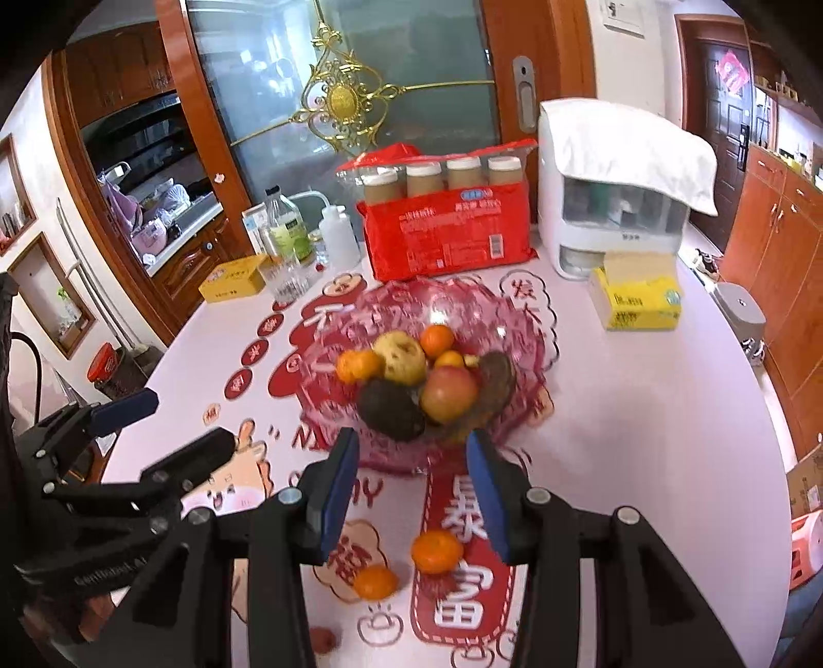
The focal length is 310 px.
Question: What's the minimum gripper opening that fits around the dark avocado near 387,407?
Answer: 5.4 centimetres

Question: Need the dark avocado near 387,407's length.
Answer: 7.7 centimetres

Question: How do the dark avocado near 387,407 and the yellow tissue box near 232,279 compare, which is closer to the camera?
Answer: the dark avocado

